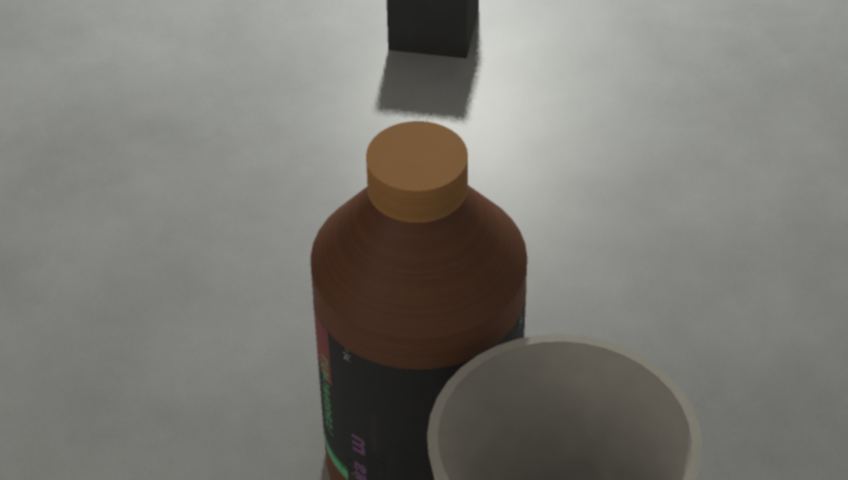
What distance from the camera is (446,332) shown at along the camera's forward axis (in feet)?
1.790

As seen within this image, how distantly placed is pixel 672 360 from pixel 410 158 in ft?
0.574

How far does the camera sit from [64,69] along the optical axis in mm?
784

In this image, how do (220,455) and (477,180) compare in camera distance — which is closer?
(220,455)

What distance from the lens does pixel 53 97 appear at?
2.530 ft

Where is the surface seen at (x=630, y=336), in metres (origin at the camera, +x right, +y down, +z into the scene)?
(0.076, 0.036, 0.675)

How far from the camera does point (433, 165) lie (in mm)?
534

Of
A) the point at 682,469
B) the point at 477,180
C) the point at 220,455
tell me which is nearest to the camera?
the point at 682,469

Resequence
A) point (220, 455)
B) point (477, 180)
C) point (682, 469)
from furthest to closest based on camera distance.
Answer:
point (477, 180) → point (220, 455) → point (682, 469)

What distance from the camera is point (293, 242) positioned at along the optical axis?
27.98 inches

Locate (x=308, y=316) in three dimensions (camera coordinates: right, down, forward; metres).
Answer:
(-0.043, 0.029, 0.684)

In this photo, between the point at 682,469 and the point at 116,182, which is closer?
the point at 682,469

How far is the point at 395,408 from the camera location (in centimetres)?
57.0

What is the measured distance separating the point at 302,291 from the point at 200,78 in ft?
0.435

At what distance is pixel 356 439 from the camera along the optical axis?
0.591 m

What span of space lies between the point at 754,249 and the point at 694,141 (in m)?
0.064

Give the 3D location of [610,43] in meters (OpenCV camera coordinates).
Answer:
(0.081, -0.085, 0.792)

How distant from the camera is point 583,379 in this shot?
563mm

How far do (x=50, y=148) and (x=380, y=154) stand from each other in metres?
0.254

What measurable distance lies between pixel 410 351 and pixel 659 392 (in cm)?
7.5

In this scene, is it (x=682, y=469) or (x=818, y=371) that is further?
(x=818, y=371)

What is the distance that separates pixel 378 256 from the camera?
0.544 metres

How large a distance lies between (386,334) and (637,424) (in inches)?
3.27
